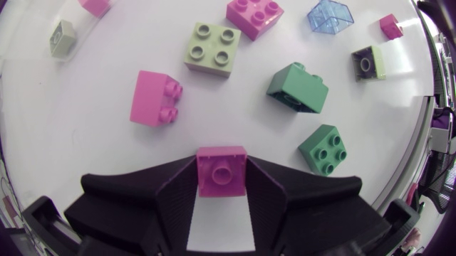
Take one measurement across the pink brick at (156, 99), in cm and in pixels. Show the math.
Real span: about 3.1 cm
Edge pixels: (151, 126), (162, 73)
Span in pixels = sqrt((162 - 151)^2 + (126 - 73)^2) = 54 px
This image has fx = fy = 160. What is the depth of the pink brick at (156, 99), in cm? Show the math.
Depth = focal length * real span / span in pixels = 160 * 3.1 / 54 = 9.2 cm
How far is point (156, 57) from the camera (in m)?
0.12
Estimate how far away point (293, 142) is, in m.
0.12
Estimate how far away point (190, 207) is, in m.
0.08
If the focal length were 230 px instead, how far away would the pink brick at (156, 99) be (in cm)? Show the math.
Depth = focal length * real span / span in pixels = 230 * 3.1 / 54 = 13.2 cm
